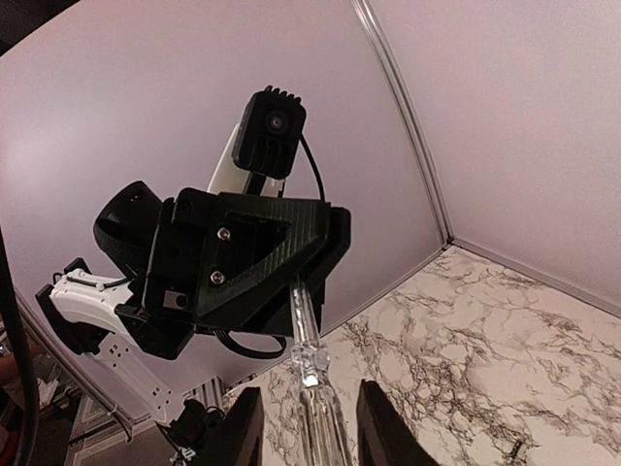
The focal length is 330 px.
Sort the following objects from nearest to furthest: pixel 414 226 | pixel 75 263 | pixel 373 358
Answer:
pixel 75 263 < pixel 373 358 < pixel 414 226

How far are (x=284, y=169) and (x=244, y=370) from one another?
2.376 feet

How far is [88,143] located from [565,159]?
34.97 inches

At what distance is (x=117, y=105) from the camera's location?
569mm

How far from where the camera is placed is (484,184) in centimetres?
67.1

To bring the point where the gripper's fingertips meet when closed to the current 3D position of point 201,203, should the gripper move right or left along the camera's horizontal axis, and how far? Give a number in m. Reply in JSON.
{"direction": "left", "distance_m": 0.055}

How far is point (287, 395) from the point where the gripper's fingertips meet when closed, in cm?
62.3

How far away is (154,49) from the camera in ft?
1.857

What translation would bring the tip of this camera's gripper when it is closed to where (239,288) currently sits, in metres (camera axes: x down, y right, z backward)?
(-0.027, -0.029, -0.041)

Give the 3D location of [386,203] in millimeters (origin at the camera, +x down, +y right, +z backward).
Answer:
(-69, 212, -829)

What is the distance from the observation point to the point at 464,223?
81.4 cm

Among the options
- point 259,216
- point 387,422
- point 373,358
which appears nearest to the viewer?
point 387,422

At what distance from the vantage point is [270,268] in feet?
0.413

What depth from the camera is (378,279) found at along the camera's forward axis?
2.787 ft

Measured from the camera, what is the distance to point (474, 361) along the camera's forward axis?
1.675 feet

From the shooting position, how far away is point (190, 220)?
0.164m

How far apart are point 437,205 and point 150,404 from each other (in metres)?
0.822

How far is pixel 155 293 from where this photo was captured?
0.159 m

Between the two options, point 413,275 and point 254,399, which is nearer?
point 254,399

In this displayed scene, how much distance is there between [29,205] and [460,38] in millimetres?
926

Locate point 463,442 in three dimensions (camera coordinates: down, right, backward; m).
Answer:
(0.317, 0.240, -0.393)

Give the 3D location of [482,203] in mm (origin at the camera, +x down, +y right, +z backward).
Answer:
(-63, 419, -703)

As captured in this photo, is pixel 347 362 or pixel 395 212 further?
pixel 395 212

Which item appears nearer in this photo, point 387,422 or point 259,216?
point 387,422

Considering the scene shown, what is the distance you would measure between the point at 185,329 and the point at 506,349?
0.529 meters

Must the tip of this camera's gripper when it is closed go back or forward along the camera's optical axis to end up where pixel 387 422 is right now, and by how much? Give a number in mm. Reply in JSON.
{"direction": "back", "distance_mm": 25}
